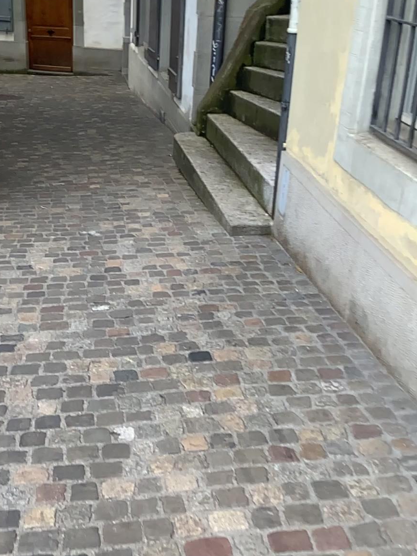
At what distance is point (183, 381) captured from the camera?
284 centimetres

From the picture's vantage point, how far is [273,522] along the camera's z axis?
208 centimetres

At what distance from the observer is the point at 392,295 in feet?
9.44

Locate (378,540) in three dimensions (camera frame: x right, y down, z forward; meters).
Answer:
(0.45, 0.69, 2.01)

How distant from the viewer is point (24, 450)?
241 cm

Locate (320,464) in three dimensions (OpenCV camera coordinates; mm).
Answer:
(344, 573, 2342)

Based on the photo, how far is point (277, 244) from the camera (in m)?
4.39

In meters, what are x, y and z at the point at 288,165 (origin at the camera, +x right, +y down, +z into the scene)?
(0.41, -0.58, 3.99)

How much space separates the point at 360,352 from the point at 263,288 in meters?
0.78

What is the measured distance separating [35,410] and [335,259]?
1.57 metres

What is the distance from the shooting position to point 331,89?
3766mm

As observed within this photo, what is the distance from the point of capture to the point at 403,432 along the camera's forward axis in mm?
2519

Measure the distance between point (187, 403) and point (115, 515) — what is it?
650 mm

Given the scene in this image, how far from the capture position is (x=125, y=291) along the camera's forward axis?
3.70 meters

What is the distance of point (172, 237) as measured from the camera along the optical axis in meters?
4.59
